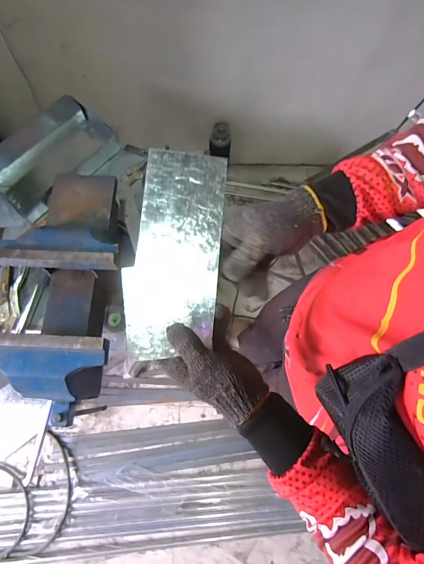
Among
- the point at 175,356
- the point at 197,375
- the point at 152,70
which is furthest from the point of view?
the point at 152,70

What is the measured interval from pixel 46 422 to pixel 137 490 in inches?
18.01

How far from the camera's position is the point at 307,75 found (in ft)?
4.275

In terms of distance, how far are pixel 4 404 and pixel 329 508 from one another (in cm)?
138.1

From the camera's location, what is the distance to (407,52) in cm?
119.7

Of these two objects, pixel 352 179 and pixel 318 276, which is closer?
pixel 352 179

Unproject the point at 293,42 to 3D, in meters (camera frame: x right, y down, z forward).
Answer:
(0.277, -0.829, 1.183)

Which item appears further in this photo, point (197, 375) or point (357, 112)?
point (357, 112)

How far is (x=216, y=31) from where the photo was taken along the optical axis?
114.8 centimetres

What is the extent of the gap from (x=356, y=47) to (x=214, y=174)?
115.0cm

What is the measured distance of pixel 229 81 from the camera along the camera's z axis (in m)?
1.318

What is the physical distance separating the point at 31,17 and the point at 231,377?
134.0 cm

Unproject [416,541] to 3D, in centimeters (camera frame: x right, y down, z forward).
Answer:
(16.9, 21.8, 25.4)

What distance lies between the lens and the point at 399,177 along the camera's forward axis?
0.371 m

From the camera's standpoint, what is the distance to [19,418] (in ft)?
4.010

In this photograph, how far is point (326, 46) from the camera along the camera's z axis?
1195 millimetres

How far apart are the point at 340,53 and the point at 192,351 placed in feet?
4.378

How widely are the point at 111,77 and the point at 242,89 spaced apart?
51.6 cm

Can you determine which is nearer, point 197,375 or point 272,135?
point 197,375

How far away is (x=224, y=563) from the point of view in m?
1.079

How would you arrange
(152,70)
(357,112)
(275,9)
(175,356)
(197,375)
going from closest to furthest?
(197,375) → (175,356) → (275,9) → (152,70) → (357,112)

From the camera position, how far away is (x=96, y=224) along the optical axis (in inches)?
28.78

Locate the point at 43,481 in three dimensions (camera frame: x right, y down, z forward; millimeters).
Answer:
(-657, 780, 1140)
